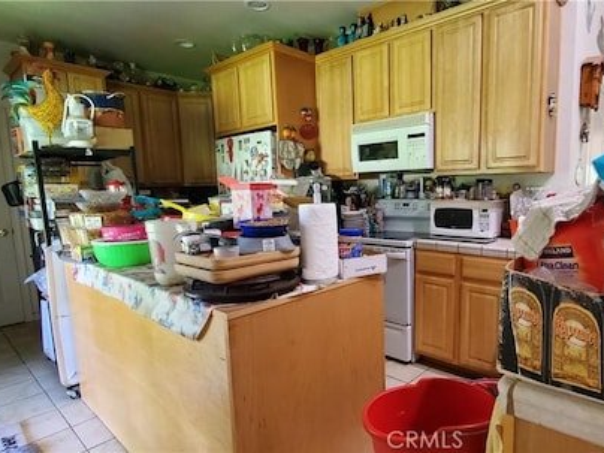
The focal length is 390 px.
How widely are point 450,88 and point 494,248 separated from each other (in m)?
1.21

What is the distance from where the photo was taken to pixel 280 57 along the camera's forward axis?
3.49 m

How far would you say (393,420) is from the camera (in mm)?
1083

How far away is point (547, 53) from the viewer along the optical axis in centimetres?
217

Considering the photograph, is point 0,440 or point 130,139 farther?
point 130,139

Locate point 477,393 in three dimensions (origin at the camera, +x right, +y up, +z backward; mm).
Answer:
(507, -482, -1045)

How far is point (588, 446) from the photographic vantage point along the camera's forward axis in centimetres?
48

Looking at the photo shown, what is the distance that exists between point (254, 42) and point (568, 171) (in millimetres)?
2960

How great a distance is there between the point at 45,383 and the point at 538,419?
127 inches

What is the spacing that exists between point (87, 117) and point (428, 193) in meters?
2.43

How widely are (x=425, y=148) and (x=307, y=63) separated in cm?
156

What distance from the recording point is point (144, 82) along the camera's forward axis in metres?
4.60

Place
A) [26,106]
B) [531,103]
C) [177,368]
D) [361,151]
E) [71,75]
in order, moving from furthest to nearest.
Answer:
[71,75] → [361,151] → [26,106] → [531,103] → [177,368]

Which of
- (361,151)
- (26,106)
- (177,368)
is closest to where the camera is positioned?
(177,368)

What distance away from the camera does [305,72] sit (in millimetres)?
3656

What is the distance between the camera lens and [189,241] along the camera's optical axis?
4.20 feet

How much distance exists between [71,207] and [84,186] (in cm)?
42

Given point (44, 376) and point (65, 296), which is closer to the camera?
point (65, 296)

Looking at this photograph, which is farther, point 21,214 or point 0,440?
point 21,214

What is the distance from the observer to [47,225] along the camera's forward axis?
2744 millimetres

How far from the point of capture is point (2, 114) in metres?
4.15

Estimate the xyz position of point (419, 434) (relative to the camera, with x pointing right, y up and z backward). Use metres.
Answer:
(0.27, -0.48, -0.86)

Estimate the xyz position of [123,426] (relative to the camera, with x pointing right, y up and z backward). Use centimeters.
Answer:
(-80, -92, -194)
